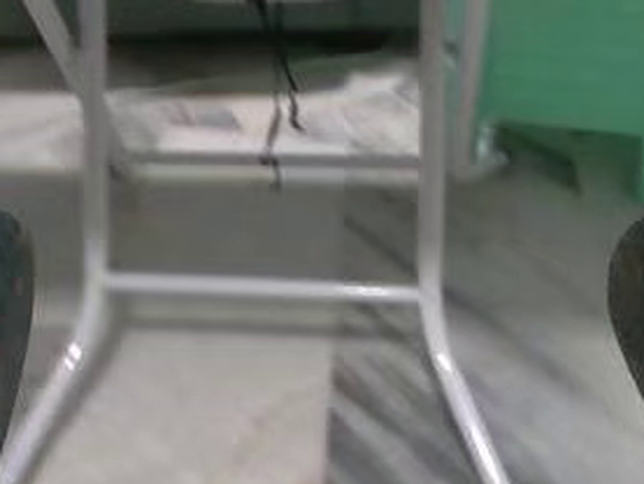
> Find the depth of the spot at [280, 352]. Measure in centimetres.
104.2 centimetres
> Say whether the spot at [266, 350] is located less than 70 centimetres from the camera that shot this.
no
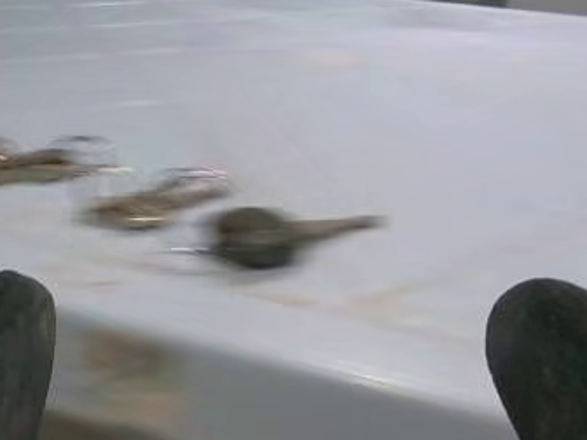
> Find the depth of the black-headed key at [271, 234]. Measure in centimetres.
25.7 centimetres
> Say whether the spot at [86, 245] is located less than 10 centimetres from the camera that shot this.
no
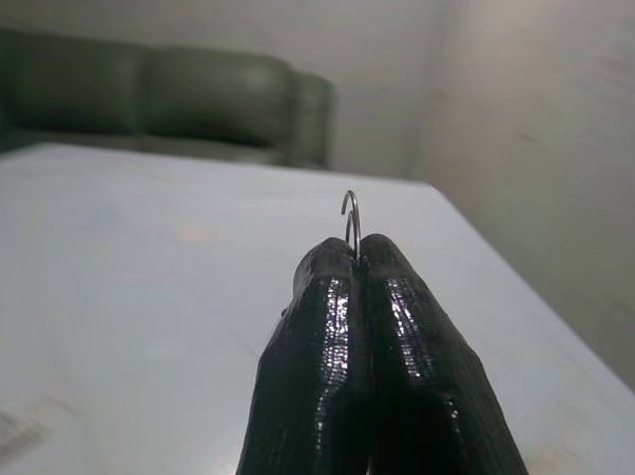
> Find the depth of the spot at [211, 299]. Measure in centimetres.
34.6 centimetres
> Say whether the spot at [295, 173] is located less than 100 centimetres from the camera that shot this.
yes
